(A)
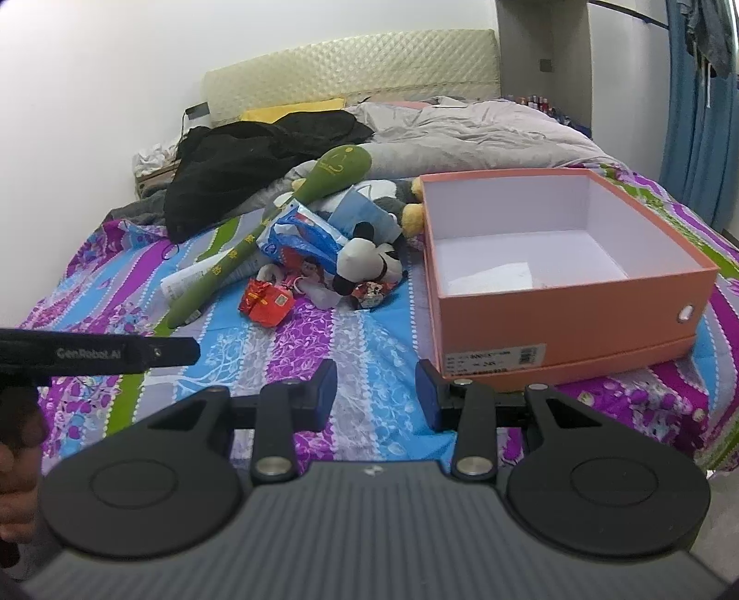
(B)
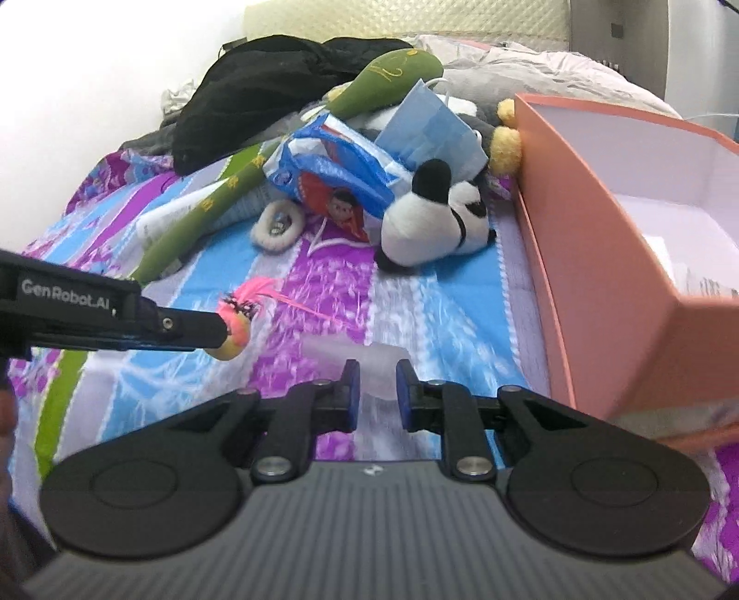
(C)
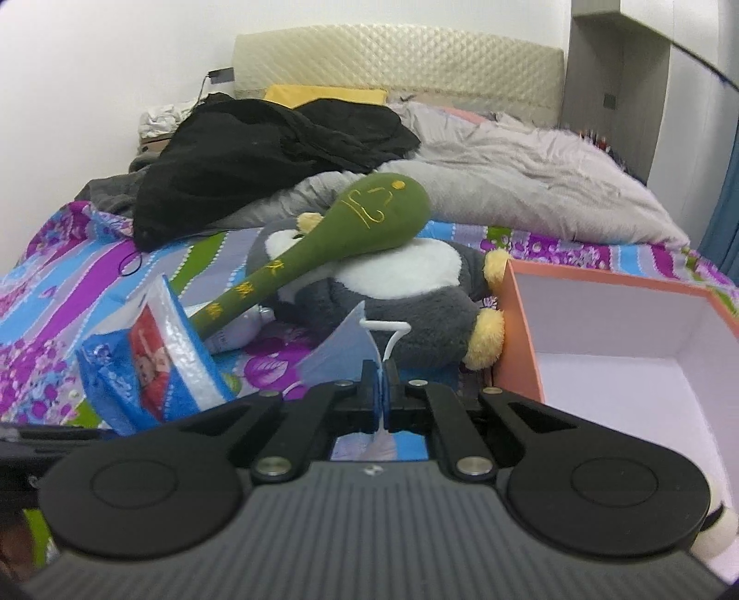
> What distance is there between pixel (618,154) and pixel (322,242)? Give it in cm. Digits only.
201.2
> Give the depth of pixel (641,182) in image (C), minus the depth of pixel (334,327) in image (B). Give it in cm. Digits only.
113.3
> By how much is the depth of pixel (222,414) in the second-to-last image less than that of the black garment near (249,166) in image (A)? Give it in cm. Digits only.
65.7
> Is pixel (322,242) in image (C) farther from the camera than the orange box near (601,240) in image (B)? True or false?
true
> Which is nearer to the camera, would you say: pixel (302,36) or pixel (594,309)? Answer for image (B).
pixel (594,309)
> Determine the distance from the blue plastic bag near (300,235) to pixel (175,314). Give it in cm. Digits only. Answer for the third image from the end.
24.0
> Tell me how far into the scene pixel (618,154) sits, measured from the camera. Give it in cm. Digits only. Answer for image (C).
152.1
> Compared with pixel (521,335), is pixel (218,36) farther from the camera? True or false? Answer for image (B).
true
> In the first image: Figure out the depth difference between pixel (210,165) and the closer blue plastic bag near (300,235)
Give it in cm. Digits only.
23.4
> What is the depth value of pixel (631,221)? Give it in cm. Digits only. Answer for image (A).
38.5
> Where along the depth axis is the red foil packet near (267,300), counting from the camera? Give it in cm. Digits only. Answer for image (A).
45.9
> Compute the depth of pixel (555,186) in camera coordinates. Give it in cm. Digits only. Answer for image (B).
19.2
